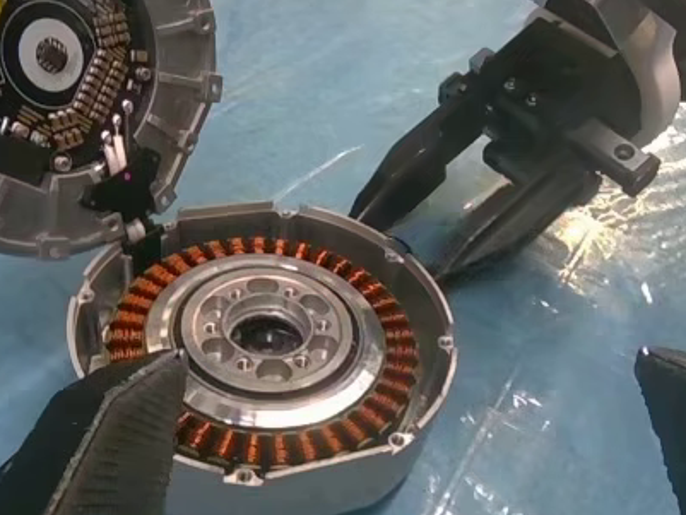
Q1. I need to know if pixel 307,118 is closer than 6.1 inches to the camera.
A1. No

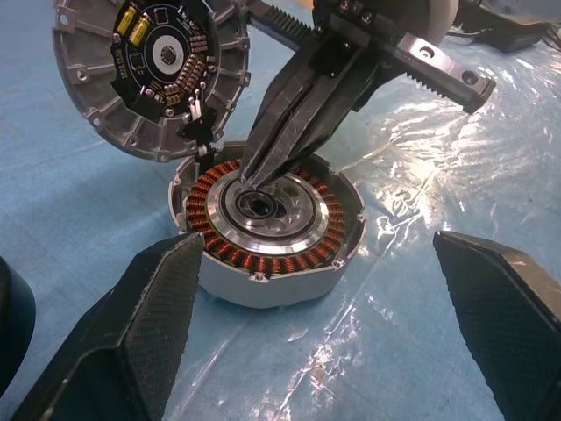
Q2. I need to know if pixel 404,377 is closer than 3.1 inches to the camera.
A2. No

